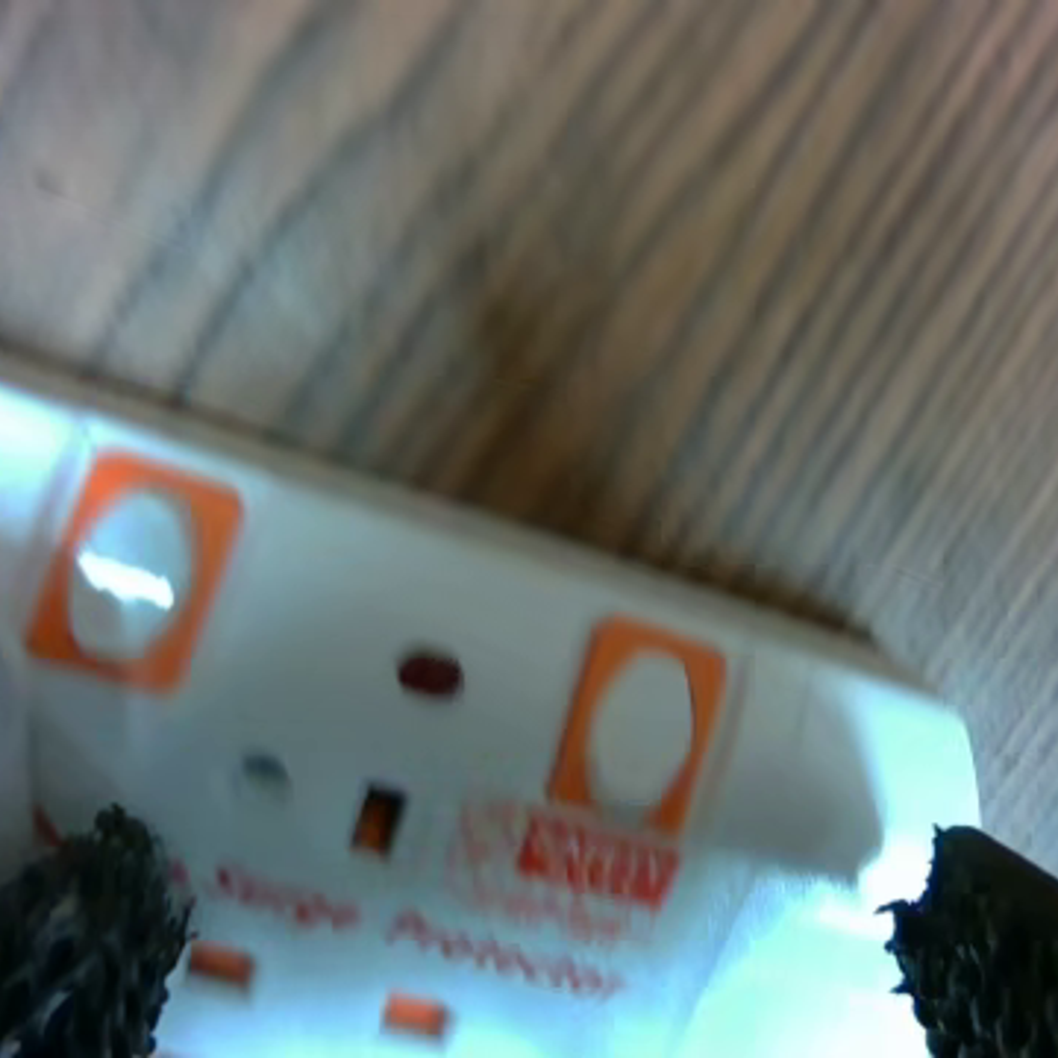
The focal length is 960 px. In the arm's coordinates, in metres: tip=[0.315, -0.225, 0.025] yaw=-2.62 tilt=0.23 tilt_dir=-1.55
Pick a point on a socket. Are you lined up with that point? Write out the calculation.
Socket: pixel (506, 733)
Spot straight below the gripper: (550, 835)
Gap right in the picture ≈ -0.004 m
Gap up in the picture ≈ 0.011 m
Picture right, in the arm's axes = (cos(yaw), sin(yaw)) = (cos(-2.62), sin(-2.62)) = (-0.867, -0.498)
Picture up, in the arm's axes = (-sin(yaw), cos(yaw)) = (0.498, -0.867)
Move = gap right × picture right + gap up × picture up = -0.004 × (-0.867, -0.498) + 0.011 × (0.498, -0.867) = (0.009, -0.008) m
Goal = tip + move = (0.315, -0.225) + (0.009, -0.008) = (0.324, -0.233) m
Distance to move = √(0.009² + (-0.008)²) = 0.012 m
Lined up (within 0.02 m)? 0.012 < 0.02, so yes
